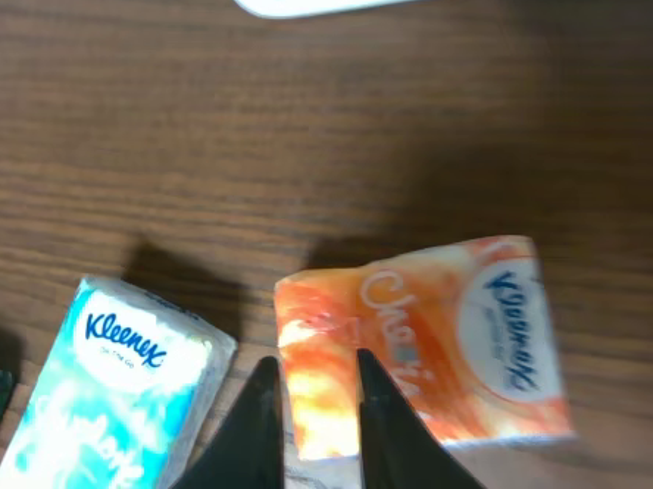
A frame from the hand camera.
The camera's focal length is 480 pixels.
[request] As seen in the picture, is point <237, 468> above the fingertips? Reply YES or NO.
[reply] NO.
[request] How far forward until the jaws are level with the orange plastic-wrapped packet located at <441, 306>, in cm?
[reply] 2.9 centimeters ahead.
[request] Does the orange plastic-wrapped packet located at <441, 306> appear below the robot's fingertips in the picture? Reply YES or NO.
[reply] NO.
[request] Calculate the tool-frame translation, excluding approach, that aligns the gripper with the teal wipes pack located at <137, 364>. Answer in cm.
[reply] It's 5.0 centimeters left and 2.7 centimeters down in the gripper's frame.
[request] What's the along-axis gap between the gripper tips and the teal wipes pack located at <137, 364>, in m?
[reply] Still 0.040 meters.
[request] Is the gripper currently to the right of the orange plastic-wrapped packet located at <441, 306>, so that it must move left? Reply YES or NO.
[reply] NO
